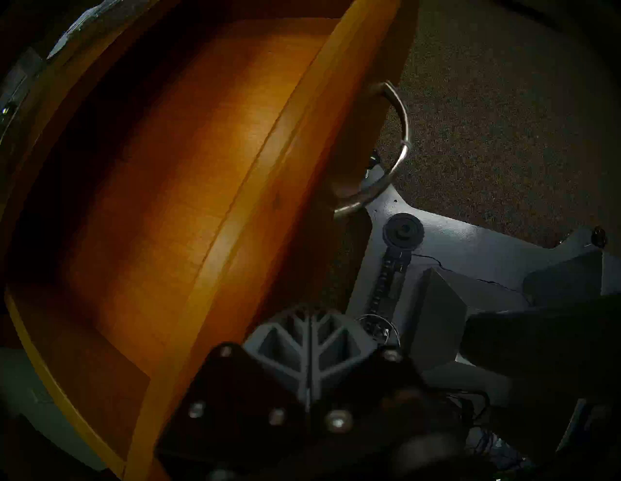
- Point (493, 188) nearer to the lens than point (242, 37)? Write 1 for yes and 0 for no.
- 0
- How far does the camera sit from point (478, 103)? A rough figure will do.
- Point (478, 103) sits about 76 cm away.
- Does point (474, 314) lie farther from the camera than point (155, 192)? Write 1 for yes and 0 for no.
- 1
- Checking: how far is point (226, 60) from my camera right now? A rough figure will do.
- Close to 25 cm.
